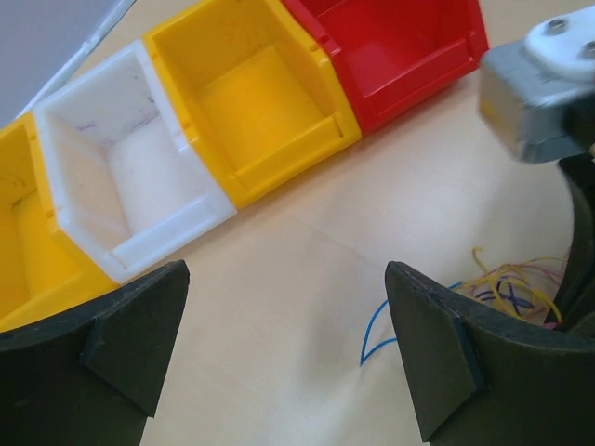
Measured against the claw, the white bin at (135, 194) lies left.
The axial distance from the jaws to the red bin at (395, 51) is 27.0 cm.
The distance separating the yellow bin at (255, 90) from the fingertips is 27.6 cm.
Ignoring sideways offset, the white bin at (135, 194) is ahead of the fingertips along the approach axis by 17.6 cm.
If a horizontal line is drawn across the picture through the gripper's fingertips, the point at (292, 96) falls above it.
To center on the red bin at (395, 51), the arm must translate right.
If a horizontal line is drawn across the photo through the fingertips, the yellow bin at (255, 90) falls above it.
